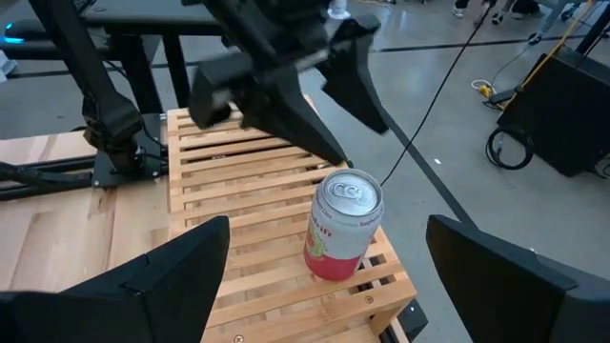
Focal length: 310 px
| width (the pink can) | 6cm |
